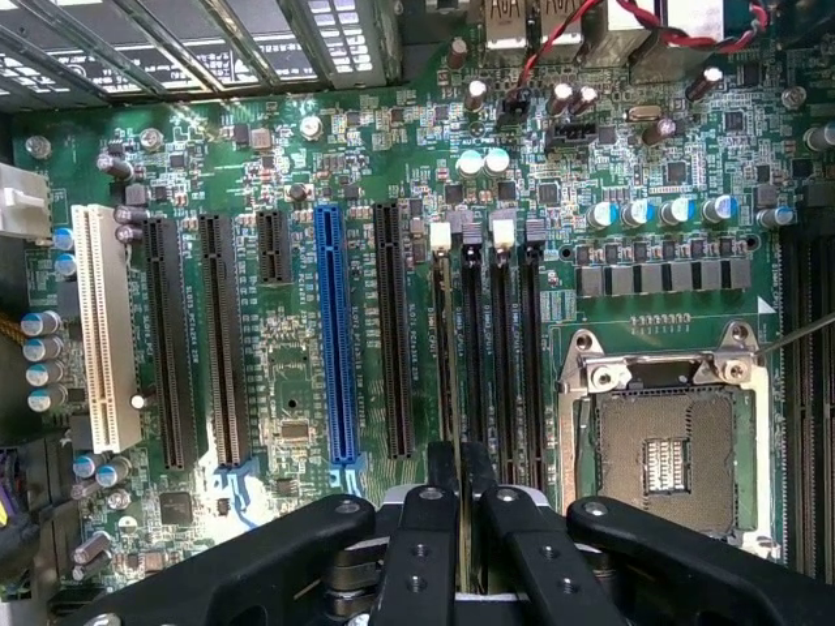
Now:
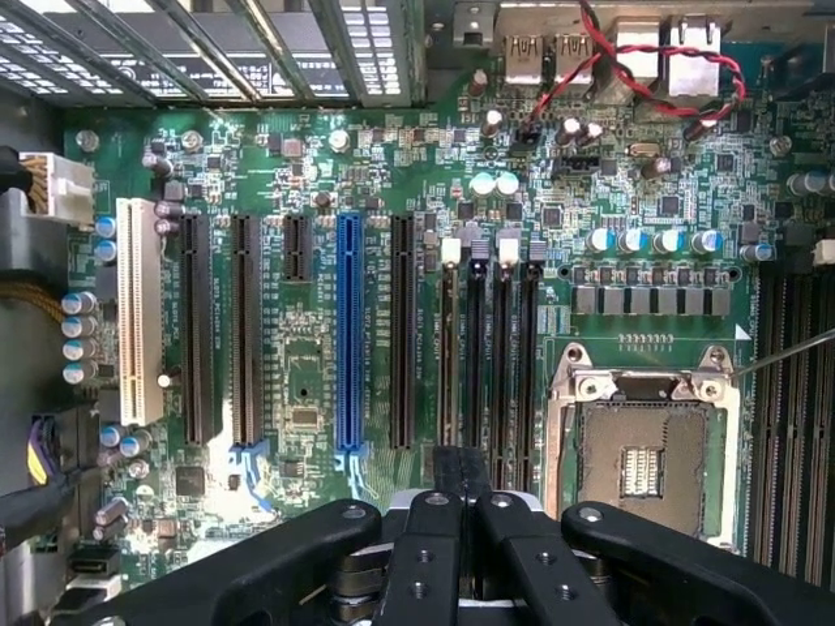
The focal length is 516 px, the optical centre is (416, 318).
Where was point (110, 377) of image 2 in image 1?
[81, 402]
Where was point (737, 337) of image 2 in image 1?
[760, 310]
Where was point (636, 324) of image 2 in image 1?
[648, 304]
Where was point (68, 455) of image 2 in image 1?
[37, 490]
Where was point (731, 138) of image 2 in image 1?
[738, 94]
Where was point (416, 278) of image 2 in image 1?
[405, 271]
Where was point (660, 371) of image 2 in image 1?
[679, 353]
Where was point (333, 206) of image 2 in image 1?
[310, 199]
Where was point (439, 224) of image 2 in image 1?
[425, 211]
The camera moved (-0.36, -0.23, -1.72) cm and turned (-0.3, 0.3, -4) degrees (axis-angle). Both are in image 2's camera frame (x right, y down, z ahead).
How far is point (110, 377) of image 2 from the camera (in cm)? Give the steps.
Same point in image 1: (81, 402)
Lens distortion: small
With the camera's turn undone = (81, 402) rotated by (0.3, -0.3, 4) degrees = (72, 376)
Shift in x = 72 − 110 = -38 px
Pixels from centre = 72 − 416 = -344 px
Depth = (focal length × move right − pixels from centre × move ahead) / shift = (516 × (-0.36) − (-344) × (-1.72)) / (-38) = (-185.76 − 591.68) / (-38) = -777.44 / (-38) = 20.5 cm
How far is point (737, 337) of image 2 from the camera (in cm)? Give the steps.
Same point in image 1: (760, 310)
Lens distortion: small
With the camera's turn undone = (760, 310) rotated by (0.3, -0.3, 4) degrees = (756, 331)
Shift in x = 756 − 737 = 19 px
Pixels from centre = 756 − 416 = 340 px
Depth = (focal length × move right − pixels from centre × move ahead) / shift = (516 × (-0.36) − 340 × (-1.72)) / 19 = (-185.76 − (-584.8)) / 19 = 399.04 / 19 = 21.0 cm
